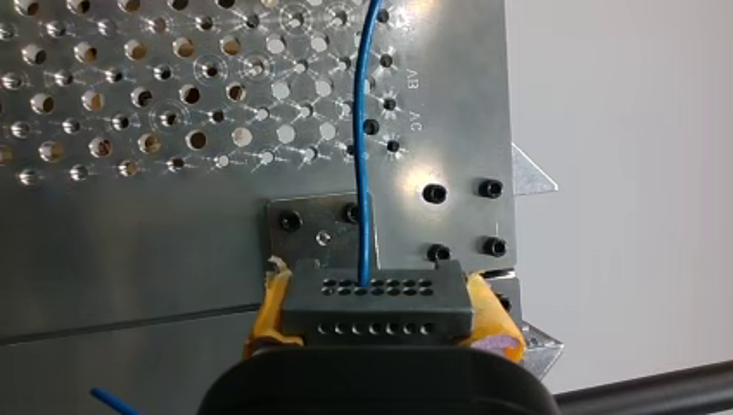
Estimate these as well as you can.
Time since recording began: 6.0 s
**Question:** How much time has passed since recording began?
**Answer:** 6.0 seconds

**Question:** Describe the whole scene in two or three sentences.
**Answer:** A grey metal panel with rows of holes and several dark bolts fills much of the view, next to a plain pale surface on the right. In front of it is a grey block with small holes, flanked by yellow-orange pieces, above a dark rounded shape at the bottom edge. A blue cable runs down from the top of the picture to the block.

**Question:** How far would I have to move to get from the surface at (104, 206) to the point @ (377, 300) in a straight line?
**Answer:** Roughly 16.9 centimeters

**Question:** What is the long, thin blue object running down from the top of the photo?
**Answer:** It is a blue cable or wire.

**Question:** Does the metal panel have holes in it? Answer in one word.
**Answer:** Yes

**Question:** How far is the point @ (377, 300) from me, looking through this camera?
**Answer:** Roughly 11.0 centimeters

